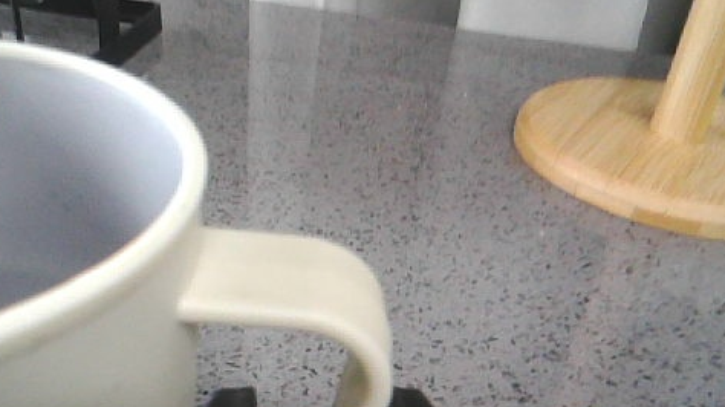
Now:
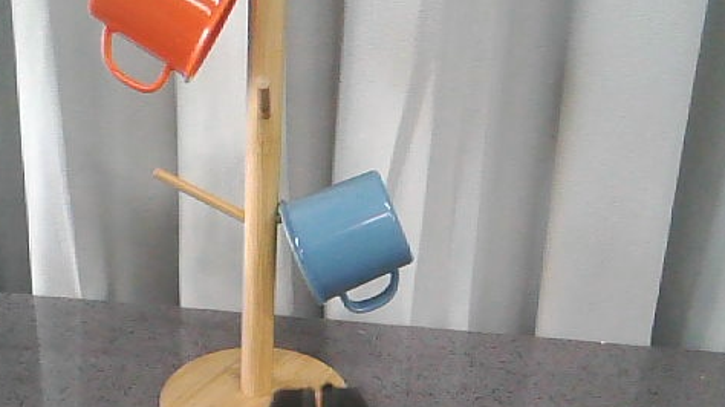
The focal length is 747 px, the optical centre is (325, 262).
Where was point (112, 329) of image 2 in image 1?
[387, 47]
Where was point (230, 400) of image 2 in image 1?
[645, 144]
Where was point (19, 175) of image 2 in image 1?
out of view
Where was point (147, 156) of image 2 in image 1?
out of view
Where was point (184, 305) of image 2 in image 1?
[469, 27]
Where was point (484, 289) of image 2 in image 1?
out of view
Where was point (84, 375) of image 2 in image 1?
[378, 99]
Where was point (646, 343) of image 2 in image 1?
out of view
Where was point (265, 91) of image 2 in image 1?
out of view
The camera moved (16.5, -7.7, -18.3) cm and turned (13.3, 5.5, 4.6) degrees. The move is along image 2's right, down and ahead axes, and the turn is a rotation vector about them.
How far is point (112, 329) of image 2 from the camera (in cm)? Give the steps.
Same point in image 1: (387, 47)
Lens distortion: small
Corrected for the turn = (387, 47) rotated by (-13.3, -5.5, -4.6) degrees = (304, 225)
Shift in x = 304 - 112 = 192 px
Pixels from centre = 304 - 325 = -21 px
Depth = (focal length · move right - pixels from centre · move ahead) / shift = (747 · 16.5 - (-21) · (-18.3)) / 192 = (12325.5 - 384.3) / 192 = 11941.2 / 192 = 62.2 cm
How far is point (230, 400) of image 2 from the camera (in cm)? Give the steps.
Same point in image 1: (645, 144)
Lens distortion: small
Corrected for the turn = (645, 144) rotated by (-13.3, -5.5, -4.6) degrees = (557, 298)
Shift in x = 557 - 230 = 327 px
Pixels from centre = 557 - 325 = 232 px
Depth = (focal length · move right - pixels from centre · move ahead) / shift = (747 · 16.5 - 232 · (-18.3)) / 327 = (12325.5 - (-4245.6)) / 327 = 16571.1 / 327 = 50.7 cm
